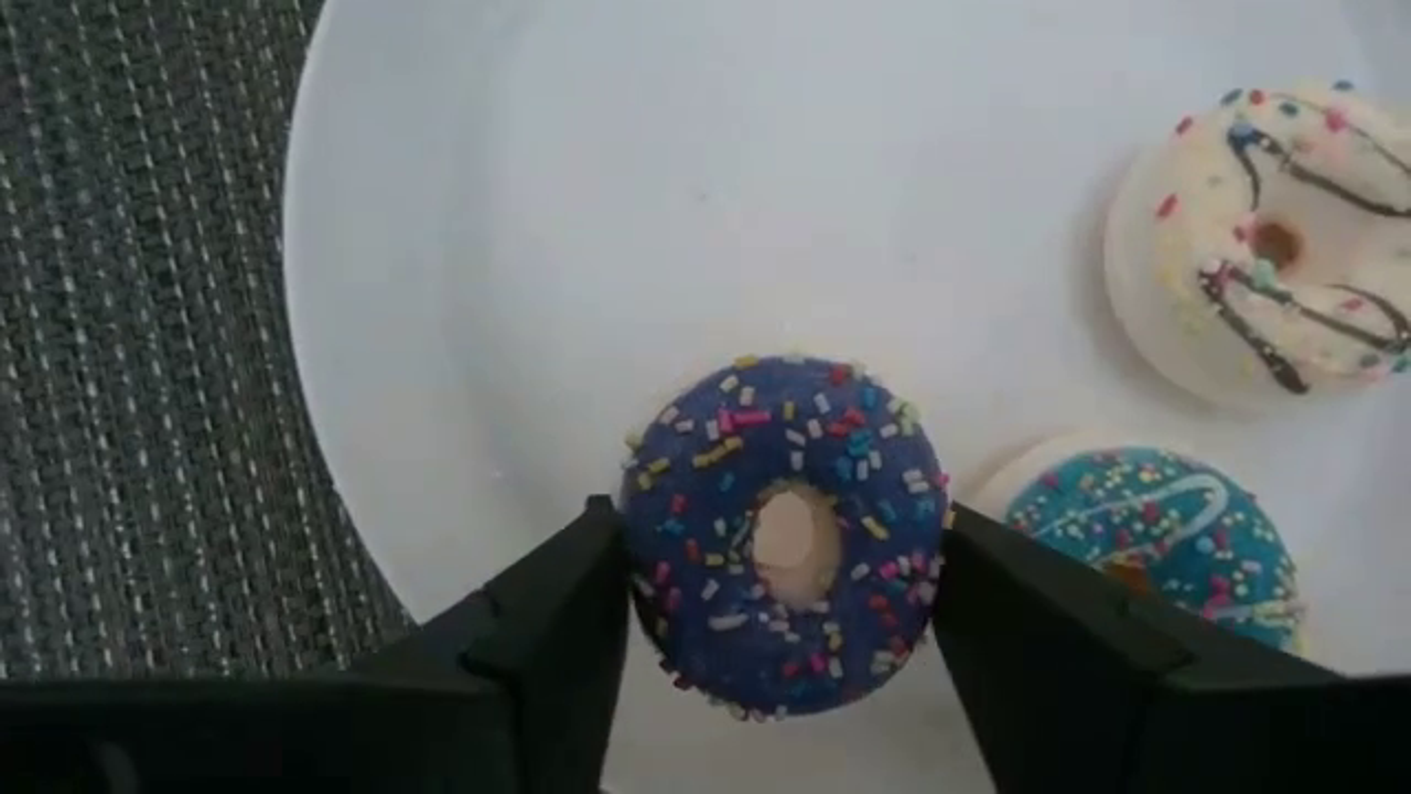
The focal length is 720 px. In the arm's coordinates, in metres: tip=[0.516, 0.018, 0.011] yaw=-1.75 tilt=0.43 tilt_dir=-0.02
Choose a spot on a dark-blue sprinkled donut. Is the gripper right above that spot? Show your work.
Dark-blue sprinkled donut: pixel (785, 532)
Where the gripper would land: (781, 523)
Gap right in the picture ~ 0.000 m
Gap up in the picture ~ 0.000 m
Picture right, in the arm's axes = (cos(yaw), sin(yaw)) = (cos(-1.75), sin(-1.75)) = (-0.178, -0.984)
Picture up, in the arm's axes = (-sin(yaw), cos(yaw)) = (0.984, -0.178)
Move = gap right * picture right + gap up * picture up = 0.000 * (-0.178, -0.984) + 0.000 * (0.984, -0.178) = (0.000, 0.000) m
Target = tip + move = (0.516, 0.018) + (0.000, 0.000) = (0.516, 0.018) m
Length of the move = sqrt(0.000**2 + 0.000**2) = 0.000 m
Lined up (within 0.02 m)? 0.000 < 0.02, so yes
